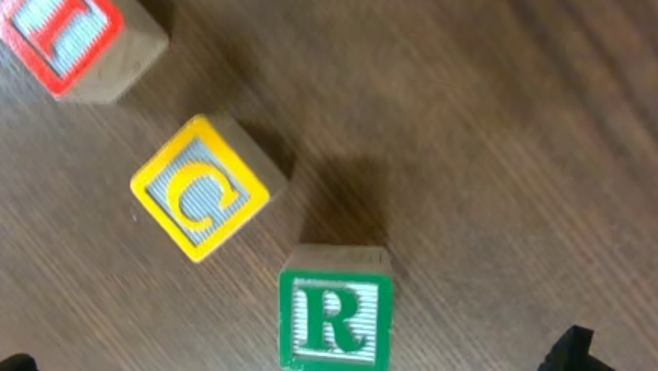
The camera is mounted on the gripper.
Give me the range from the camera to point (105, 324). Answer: 171 millimeters.
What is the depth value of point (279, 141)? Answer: 157 millimeters.
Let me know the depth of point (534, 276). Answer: 156 millimeters.
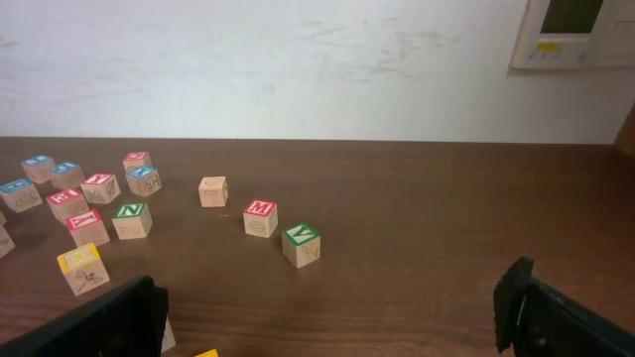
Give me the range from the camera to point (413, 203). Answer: 436 millimeters.
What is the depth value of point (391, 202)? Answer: 438 millimeters.
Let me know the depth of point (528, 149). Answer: 594 millimeters.
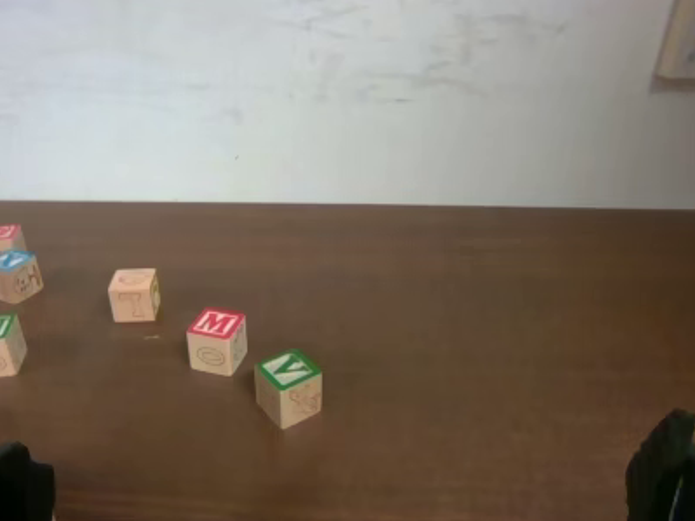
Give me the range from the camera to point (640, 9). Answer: 542 millimeters.
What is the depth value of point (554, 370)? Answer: 389 millimeters.
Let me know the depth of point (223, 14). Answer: 530 millimeters.
